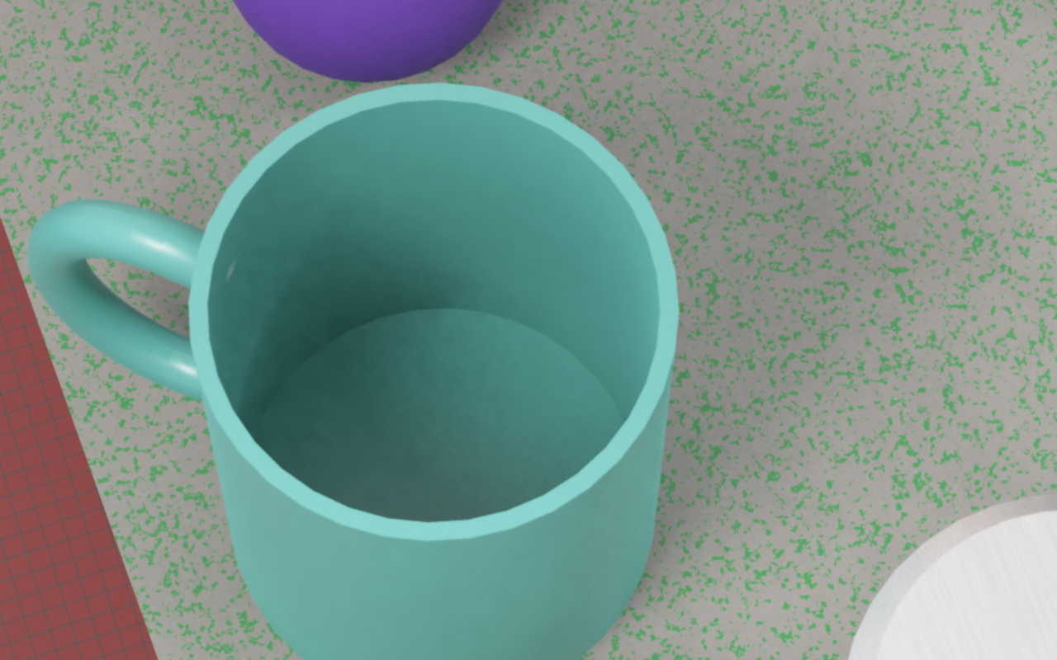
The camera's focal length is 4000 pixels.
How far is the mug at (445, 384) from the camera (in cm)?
67.8
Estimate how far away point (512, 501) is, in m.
0.734
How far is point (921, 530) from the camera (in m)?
0.736
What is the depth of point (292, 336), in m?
0.726
